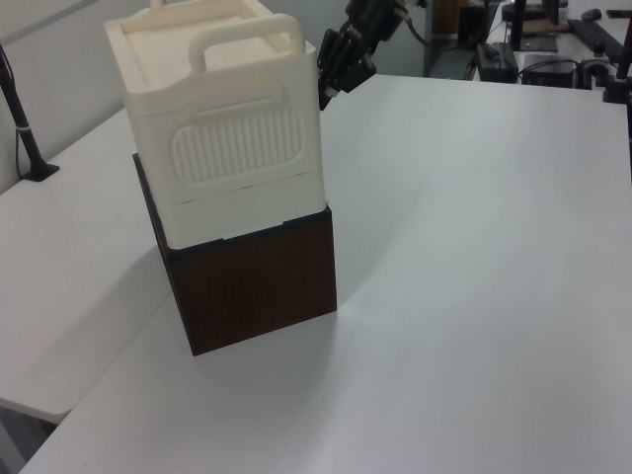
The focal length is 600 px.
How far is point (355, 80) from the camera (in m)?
0.82
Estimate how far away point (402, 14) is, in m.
0.81
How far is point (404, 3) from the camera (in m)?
0.80
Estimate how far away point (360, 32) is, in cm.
82.0
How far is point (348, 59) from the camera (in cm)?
82.8
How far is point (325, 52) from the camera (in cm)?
87.4
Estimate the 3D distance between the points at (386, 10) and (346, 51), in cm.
7.5
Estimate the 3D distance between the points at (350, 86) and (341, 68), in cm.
2.7
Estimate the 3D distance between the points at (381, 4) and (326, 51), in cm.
11.8
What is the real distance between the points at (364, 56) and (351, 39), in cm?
3.3
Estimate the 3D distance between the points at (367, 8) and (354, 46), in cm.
5.3
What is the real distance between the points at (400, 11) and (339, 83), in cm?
12.3
